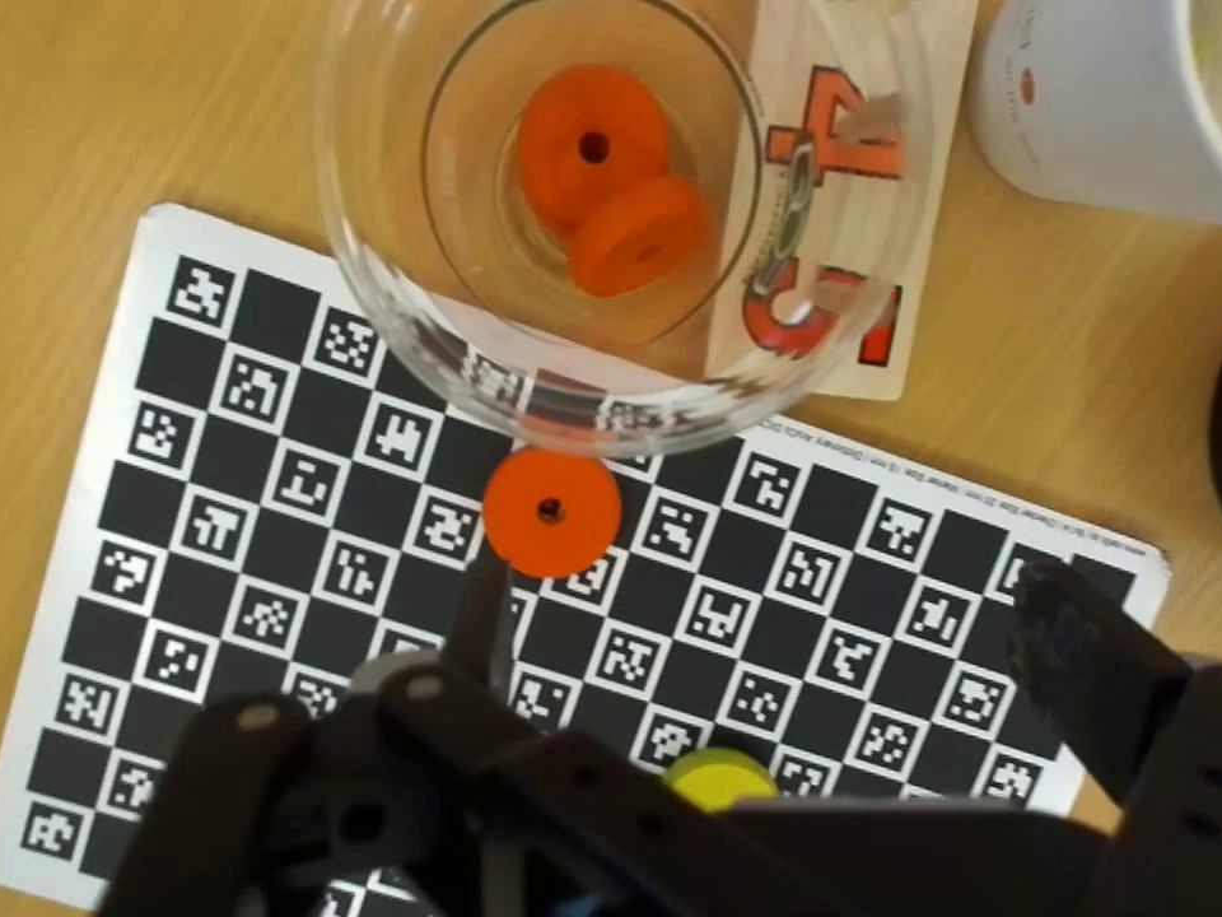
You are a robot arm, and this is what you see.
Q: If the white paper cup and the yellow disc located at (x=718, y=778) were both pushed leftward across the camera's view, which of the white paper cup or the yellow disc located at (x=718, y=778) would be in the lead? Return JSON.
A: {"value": "the yellow disc"}
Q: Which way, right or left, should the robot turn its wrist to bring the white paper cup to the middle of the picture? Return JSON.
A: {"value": "right"}
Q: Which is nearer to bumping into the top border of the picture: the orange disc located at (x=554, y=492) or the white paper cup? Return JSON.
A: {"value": "the white paper cup"}
